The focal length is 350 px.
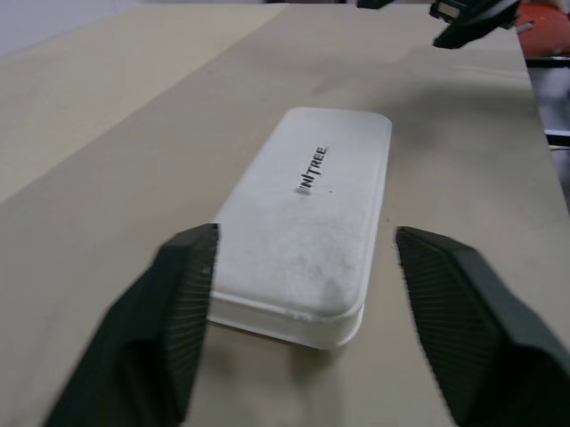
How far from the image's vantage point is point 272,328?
0.149 metres

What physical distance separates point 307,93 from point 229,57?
16.7cm

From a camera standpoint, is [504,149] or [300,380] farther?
[504,149]

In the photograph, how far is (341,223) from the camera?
0.166 meters

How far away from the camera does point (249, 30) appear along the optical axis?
0.559m

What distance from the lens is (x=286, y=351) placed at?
15.1cm

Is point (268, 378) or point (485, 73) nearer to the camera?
point (268, 378)

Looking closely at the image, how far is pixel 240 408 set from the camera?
5.27 inches

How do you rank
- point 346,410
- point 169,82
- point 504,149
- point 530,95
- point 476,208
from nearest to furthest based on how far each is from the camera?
1. point 346,410
2. point 476,208
3. point 504,149
4. point 530,95
5. point 169,82

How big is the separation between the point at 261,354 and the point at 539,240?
0.170 m

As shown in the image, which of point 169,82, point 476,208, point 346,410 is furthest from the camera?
point 169,82

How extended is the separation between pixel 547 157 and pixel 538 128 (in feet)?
0.147

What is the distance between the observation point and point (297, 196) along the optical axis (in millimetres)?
183

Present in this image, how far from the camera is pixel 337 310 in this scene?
137 millimetres

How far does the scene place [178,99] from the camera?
1.233 feet

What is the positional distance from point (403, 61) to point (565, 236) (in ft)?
0.946

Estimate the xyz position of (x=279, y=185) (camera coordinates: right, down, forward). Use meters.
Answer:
(-0.003, -0.016, 0.191)

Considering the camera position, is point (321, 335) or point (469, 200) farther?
point (469, 200)

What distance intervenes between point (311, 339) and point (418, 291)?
6.9 centimetres

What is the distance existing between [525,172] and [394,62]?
0.225 metres

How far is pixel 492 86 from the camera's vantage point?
0.351 metres

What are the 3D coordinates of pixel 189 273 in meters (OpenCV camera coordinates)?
(-0.020, 0.012, 0.074)

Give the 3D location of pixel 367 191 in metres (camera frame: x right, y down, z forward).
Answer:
(0.044, -0.012, 0.186)
